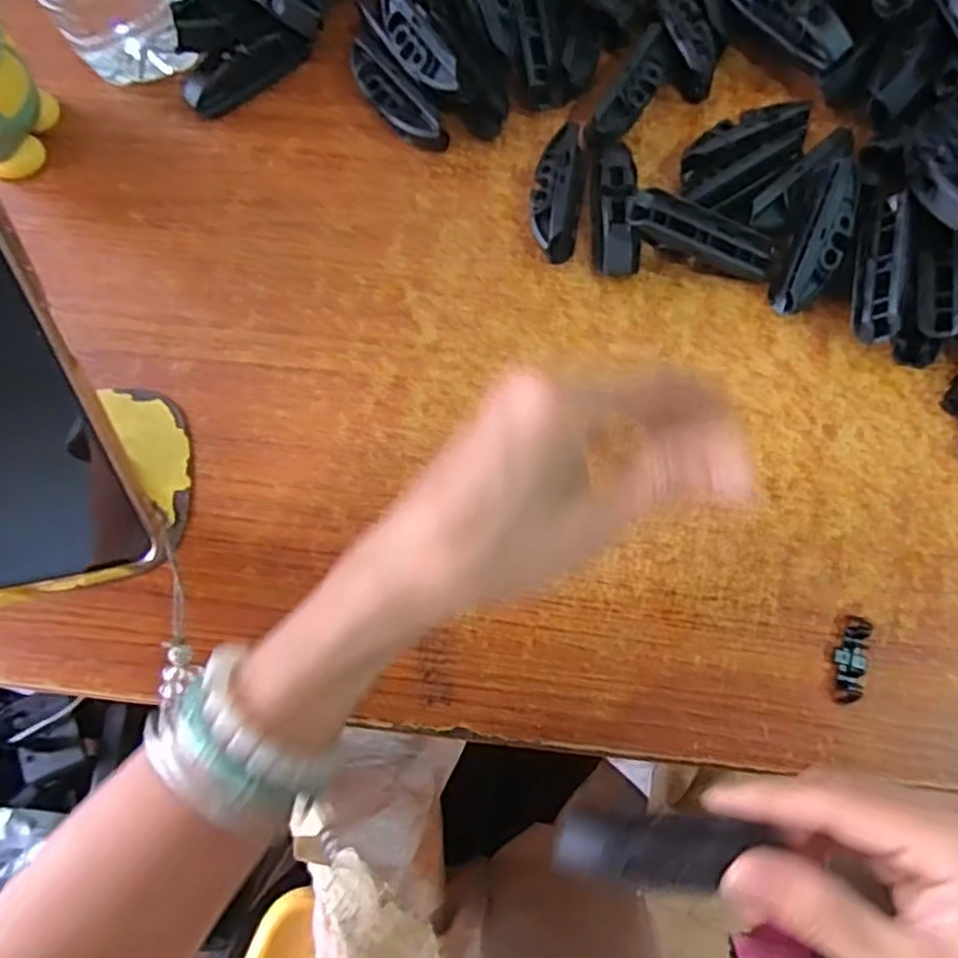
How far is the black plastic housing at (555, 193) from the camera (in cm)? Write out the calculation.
Edge pixels: (574, 121), (550, 264)
Real size ~ 7.0 cm
Apparent size = sqrt((574 - 550)**2 + (264 - 121)**2) = 145 px
Focal length ~ 710 px
Distance from the camera = focal length * real size / apparent size = 710 * 7.0 / 145 = 34.3 cm
